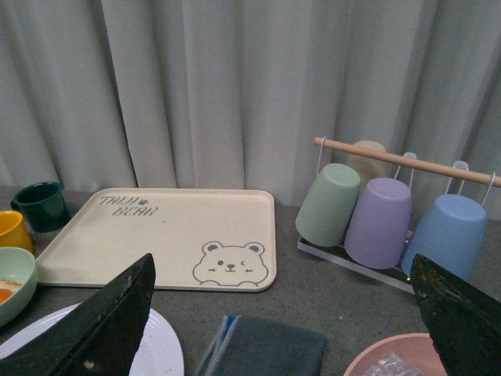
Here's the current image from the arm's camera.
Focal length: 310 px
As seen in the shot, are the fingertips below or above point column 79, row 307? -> The fingertips appear above point column 79, row 307 in the shot.
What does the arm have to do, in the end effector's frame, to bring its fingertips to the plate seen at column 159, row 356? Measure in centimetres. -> Move the gripper 11.0 centimetres left, 25.9 centimetres down and 12.9 centimetres forward.
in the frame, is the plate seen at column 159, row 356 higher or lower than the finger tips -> The plate seen at column 159, row 356 is lower in the frame.
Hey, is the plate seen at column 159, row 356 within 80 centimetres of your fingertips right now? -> yes
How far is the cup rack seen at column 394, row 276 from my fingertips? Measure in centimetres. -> Around 42.0 centimetres, I'd say.
